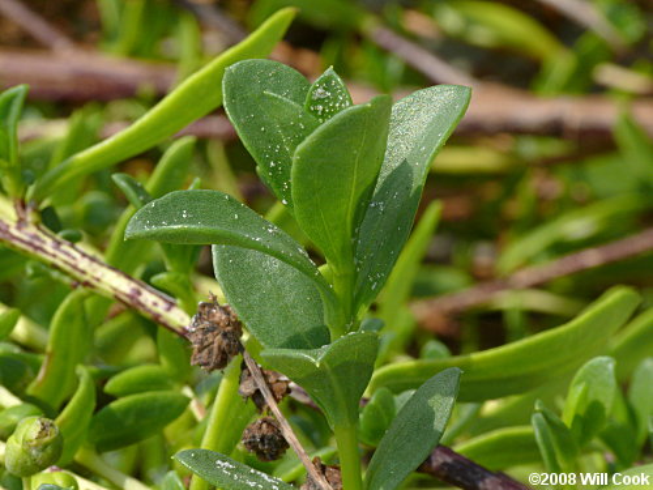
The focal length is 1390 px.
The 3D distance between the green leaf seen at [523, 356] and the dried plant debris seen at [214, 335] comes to 5 centimeters.
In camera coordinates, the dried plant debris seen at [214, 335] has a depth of 15 centimeters.
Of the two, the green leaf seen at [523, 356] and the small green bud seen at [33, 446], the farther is the green leaf.
